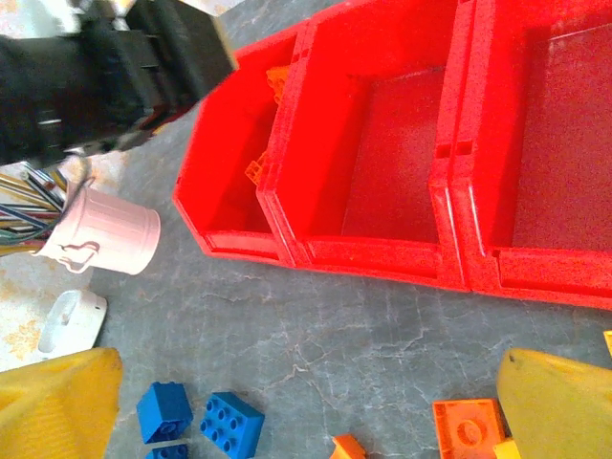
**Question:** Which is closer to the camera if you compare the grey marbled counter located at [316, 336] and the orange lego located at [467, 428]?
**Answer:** orange lego

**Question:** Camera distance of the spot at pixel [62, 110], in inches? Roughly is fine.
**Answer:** 7

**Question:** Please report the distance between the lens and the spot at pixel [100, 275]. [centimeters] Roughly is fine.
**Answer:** 56

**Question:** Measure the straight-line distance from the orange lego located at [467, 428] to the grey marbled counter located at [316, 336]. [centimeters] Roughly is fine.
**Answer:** 12

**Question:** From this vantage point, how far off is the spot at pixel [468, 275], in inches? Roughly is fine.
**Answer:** 7

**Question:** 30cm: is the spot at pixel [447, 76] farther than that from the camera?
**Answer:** No.

